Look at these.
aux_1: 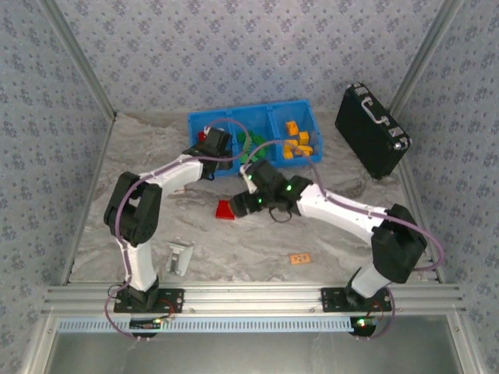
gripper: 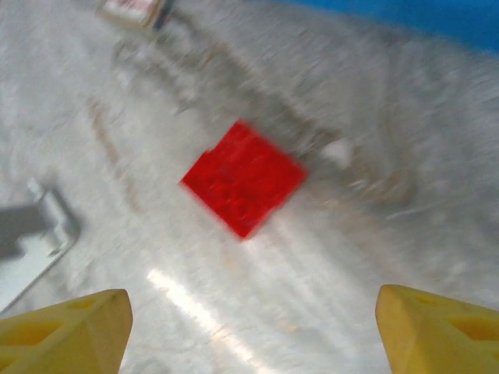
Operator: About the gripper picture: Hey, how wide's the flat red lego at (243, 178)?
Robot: 2.5 inches.
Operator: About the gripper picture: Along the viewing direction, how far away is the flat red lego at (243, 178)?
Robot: 8.4 inches.
